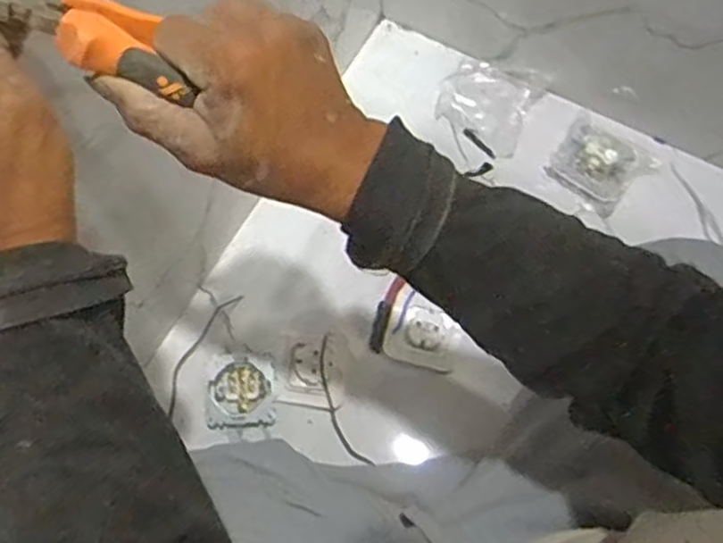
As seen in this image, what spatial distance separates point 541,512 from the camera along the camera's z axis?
1.871 feet

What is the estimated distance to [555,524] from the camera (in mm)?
557

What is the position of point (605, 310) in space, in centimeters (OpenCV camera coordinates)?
(12.8, 2.0, 36.6)

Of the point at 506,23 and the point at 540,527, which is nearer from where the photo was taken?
the point at 540,527

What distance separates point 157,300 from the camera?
0.692 metres

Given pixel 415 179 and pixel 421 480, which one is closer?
pixel 415 179

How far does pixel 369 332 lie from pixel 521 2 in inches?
15.58

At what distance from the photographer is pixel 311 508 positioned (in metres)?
0.607

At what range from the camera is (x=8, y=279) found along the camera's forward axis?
30.8cm

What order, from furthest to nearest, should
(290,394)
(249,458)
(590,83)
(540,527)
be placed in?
(590,83) > (290,394) > (249,458) > (540,527)

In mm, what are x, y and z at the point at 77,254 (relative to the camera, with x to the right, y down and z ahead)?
(-134, -8, 331)

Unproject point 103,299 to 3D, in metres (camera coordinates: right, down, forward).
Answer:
(-0.127, 0.014, 0.344)

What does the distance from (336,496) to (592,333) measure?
0.333 metres

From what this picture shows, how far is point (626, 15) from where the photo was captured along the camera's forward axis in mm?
702

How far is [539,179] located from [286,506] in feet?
1.531

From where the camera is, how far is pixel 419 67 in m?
0.865

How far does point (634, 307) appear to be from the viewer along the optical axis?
1.193 feet

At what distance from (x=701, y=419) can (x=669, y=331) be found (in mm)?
44

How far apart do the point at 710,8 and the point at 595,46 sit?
5.46 inches

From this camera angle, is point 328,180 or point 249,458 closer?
point 328,180

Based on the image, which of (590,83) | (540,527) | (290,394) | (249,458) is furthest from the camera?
(590,83)

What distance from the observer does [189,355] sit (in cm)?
75.5

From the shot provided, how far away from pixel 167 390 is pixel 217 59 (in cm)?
49.4
